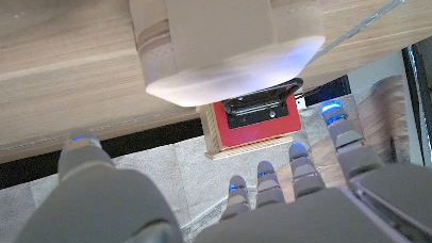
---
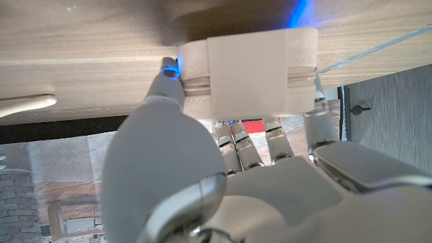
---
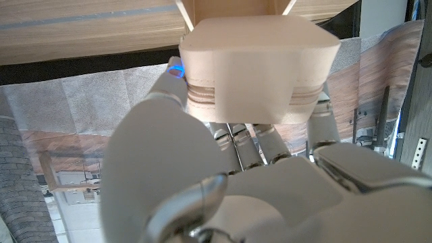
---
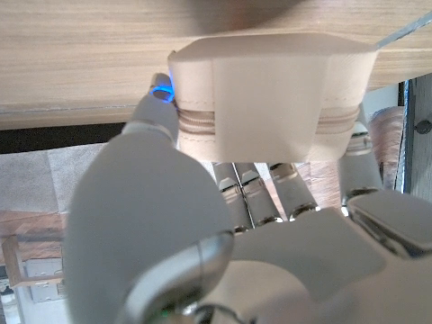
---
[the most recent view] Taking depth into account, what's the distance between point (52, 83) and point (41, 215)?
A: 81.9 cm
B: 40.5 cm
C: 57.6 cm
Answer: C
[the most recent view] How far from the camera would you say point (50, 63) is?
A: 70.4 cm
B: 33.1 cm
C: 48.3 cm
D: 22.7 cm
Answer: D
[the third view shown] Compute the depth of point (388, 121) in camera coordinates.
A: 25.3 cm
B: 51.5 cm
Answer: B
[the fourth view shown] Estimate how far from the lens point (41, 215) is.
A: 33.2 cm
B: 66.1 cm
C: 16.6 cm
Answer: B
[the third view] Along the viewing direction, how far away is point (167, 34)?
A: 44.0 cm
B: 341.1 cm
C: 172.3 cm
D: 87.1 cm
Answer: A
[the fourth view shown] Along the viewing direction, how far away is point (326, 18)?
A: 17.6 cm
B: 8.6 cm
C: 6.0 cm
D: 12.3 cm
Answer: A
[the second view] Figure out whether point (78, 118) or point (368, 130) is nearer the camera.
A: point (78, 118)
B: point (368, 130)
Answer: A
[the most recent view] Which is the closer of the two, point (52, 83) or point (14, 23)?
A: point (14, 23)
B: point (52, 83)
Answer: A
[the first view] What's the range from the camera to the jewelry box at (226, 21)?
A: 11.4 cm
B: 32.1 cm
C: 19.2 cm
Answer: A
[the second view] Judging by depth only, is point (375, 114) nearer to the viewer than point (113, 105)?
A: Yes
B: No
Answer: B
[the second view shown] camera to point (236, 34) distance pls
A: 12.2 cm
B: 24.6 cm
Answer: A
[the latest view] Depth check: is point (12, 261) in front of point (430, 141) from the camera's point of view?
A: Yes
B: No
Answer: A
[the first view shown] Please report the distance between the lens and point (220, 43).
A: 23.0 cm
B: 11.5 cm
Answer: B
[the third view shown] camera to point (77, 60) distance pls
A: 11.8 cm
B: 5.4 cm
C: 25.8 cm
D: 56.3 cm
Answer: D
